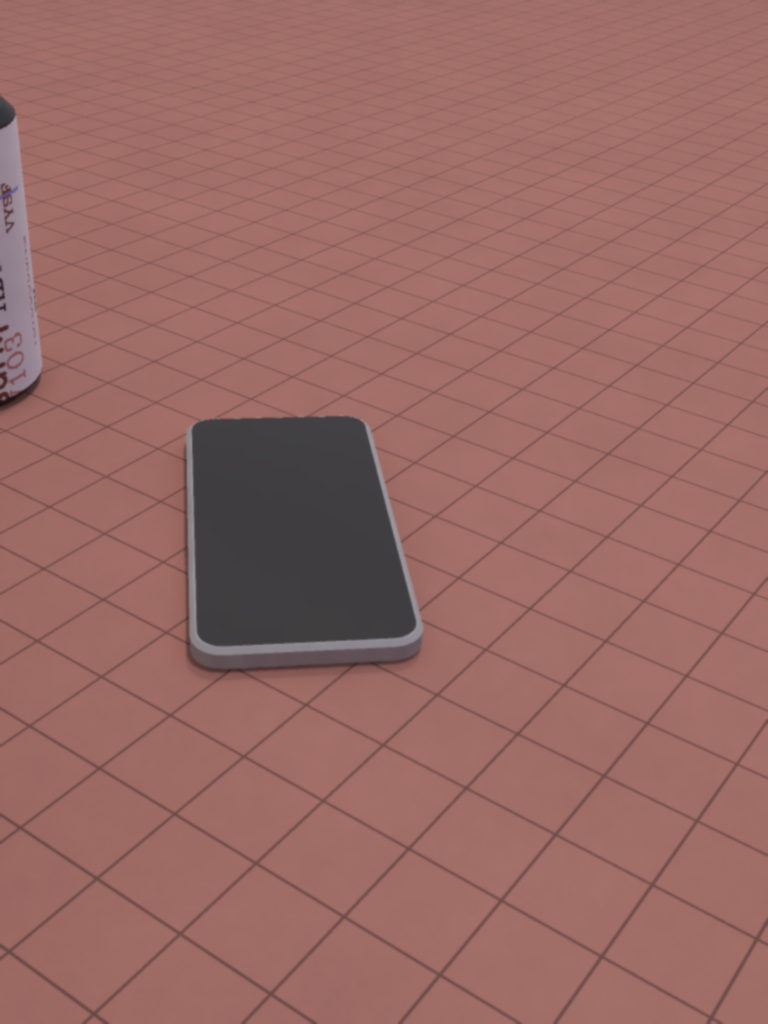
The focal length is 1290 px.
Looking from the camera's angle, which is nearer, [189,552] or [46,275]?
[189,552]

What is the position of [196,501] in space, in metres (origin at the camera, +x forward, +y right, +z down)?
(0.433, -0.063, -0.004)

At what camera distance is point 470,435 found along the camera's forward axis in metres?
0.50

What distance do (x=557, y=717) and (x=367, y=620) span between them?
63mm

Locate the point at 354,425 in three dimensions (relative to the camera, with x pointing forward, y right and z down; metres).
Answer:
(0.484, -0.011, -0.032)

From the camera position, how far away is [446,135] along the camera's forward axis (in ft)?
2.78

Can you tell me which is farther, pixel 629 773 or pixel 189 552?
pixel 189 552

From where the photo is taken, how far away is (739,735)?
0.36 meters

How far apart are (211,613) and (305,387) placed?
0.553ft

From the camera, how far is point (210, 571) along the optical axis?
0.40 m

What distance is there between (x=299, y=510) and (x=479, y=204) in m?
0.36

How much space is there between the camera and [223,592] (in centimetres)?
39.0

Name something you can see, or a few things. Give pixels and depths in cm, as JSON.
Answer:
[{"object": "phone", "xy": [293, 546], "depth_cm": 41.3}]

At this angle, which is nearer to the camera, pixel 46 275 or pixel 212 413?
pixel 212 413

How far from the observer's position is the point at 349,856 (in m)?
0.31

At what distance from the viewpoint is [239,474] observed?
450 mm

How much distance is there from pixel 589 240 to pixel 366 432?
26.7 cm

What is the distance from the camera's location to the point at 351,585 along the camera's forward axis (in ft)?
1.30
